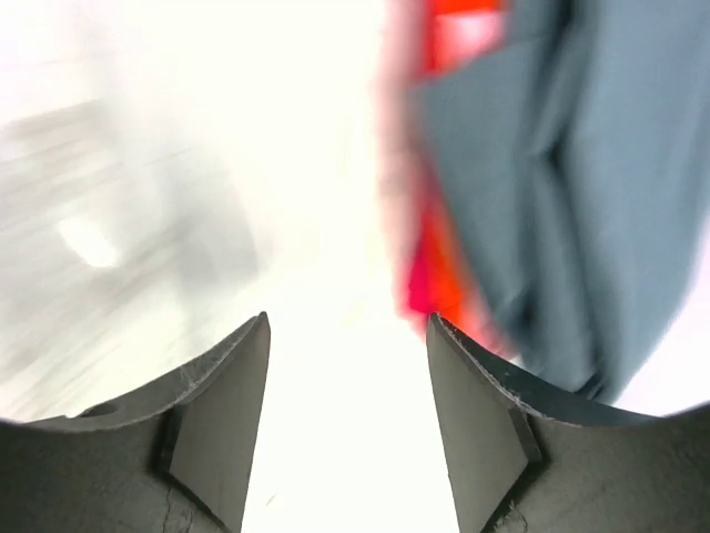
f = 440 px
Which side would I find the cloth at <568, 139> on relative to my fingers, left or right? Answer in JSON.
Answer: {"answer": "right"}
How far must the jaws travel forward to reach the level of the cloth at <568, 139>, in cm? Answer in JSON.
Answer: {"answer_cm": 5.8}
